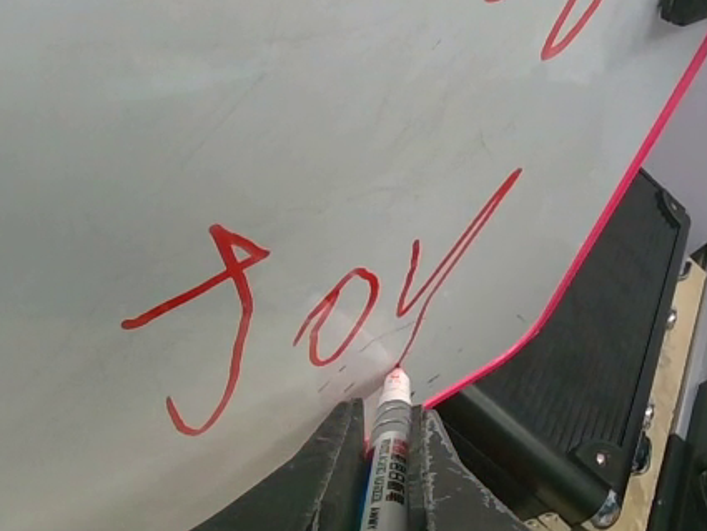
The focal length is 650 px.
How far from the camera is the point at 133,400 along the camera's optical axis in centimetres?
13.5

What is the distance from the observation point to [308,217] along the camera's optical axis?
0.421 ft

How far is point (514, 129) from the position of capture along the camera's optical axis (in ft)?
0.499

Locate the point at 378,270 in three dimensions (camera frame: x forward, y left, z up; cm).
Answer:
(15.9, -0.6, -0.1)

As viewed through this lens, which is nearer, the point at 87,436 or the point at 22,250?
the point at 22,250

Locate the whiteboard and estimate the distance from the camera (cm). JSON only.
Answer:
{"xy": [130, 114], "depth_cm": 9.1}

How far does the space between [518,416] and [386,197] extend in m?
0.179

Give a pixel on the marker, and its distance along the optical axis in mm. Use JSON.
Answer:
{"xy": [376, 530], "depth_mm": 99}

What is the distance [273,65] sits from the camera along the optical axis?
0.099 meters

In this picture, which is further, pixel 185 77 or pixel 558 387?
pixel 558 387

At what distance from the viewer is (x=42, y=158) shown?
8.8cm

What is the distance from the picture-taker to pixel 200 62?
0.300 feet

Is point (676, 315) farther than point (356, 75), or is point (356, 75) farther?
point (676, 315)

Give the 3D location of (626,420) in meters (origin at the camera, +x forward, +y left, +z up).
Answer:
(0.314, -0.139, -0.079)

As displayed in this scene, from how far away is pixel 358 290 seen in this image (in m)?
0.161

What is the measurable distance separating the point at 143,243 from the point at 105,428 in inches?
1.93

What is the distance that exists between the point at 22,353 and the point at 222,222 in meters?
0.038

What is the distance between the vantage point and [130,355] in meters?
0.125
